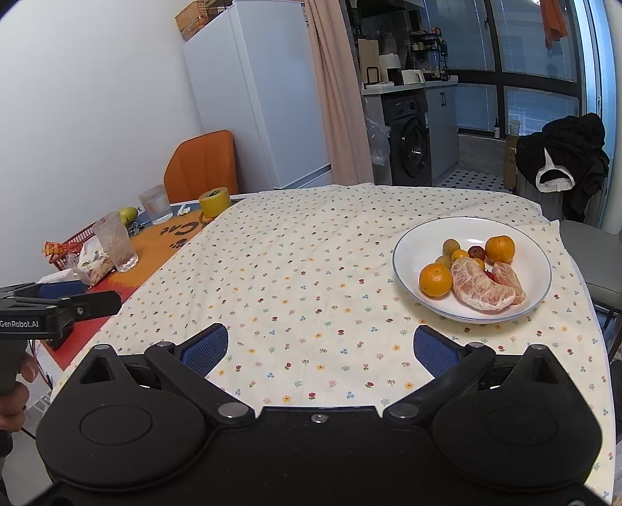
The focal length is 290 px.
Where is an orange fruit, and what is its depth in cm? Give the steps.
Location: (435, 276)
Opposite edges: (435, 263), (435, 297)
Apparent span = 297 − 263 = 34 px
Physical span ≈ 3.9 cm
Depth = focal length × physical span ÷ apparent span = 290 × 3.9 ÷ 34 = 33.3 cm
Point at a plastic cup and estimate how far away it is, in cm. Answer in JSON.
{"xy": [154, 199], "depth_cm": 72.9}
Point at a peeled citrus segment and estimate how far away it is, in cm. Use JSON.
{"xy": [474, 287], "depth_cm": 29.3}
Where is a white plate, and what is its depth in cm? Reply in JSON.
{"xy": [420, 246], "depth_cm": 38.3}
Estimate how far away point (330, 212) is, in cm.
56.8
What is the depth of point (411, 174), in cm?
189.3
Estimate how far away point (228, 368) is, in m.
0.29
